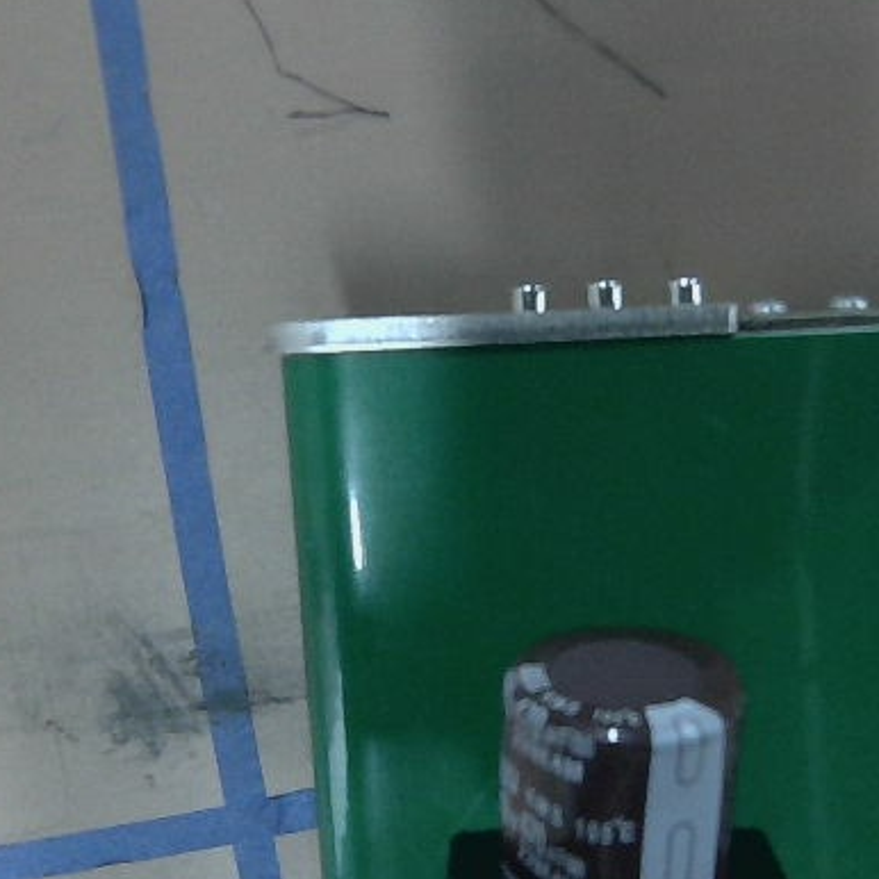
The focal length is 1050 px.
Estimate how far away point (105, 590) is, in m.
0.250
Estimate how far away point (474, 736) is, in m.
0.193
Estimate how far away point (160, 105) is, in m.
0.237
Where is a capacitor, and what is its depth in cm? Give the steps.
Position in the image: (620, 736)
Opposite edges: (504, 845), (723, 845)
Apparent span = 723 − 504 = 219 px
Real span ≈ 2.9 cm
Depth = focal length × real span ÷ apparent span = 1050 × 2.9 ÷ 219 = 13.9 cm
